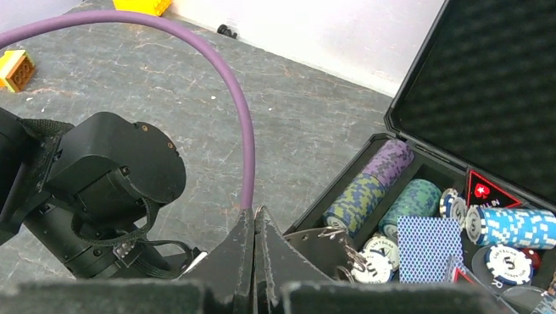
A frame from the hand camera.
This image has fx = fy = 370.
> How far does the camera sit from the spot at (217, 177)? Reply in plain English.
From where the picture was taken, the spot at (217, 177) is about 0.50 m away.
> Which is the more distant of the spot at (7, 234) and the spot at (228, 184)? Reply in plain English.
Of the two, the spot at (7, 234) and the spot at (228, 184), the farther is the spot at (228, 184).
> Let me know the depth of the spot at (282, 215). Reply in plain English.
Looking through the camera, the spot at (282, 215) is about 0.46 m away.
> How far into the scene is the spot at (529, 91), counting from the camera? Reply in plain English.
The picture puts the spot at (529, 91) at a depth of 0.41 m.
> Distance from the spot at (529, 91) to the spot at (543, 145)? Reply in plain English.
In the real scene, the spot at (543, 145) and the spot at (529, 91) are separated by 0.06 m, point to point.
